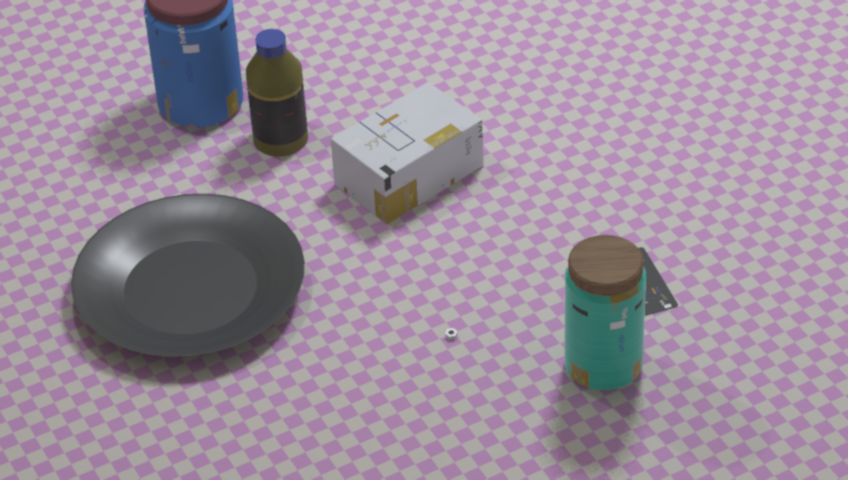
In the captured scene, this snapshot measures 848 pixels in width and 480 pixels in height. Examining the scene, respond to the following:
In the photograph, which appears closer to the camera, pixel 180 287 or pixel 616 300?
pixel 616 300

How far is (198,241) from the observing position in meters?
2.300

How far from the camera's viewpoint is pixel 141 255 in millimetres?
2287

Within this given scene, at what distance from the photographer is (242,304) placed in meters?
2.235

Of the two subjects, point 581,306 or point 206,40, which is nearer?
point 581,306

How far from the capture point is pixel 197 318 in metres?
2.223

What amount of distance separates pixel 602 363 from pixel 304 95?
0.455 metres

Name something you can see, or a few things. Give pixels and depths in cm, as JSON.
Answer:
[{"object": "plate", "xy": [188, 274], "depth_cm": 226.7}, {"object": "bottle", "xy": [276, 96], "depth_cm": 233.8}]

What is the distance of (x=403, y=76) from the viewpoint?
97.48 inches

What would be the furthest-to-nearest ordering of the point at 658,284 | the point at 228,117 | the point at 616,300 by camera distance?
the point at 228,117 → the point at 658,284 → the point at 616,300

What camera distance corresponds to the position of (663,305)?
2218mm

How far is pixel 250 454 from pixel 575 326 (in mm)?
307

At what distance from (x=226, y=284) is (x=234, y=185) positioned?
14.4 cm

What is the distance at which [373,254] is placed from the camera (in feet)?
7.492

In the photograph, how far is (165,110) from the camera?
242.4 cm

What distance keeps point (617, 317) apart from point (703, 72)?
47.2 cm

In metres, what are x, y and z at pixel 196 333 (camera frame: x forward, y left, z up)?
(2.209, 0.210, -0.086)

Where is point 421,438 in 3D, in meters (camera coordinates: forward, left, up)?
(2.110, 0.002, -0.175)
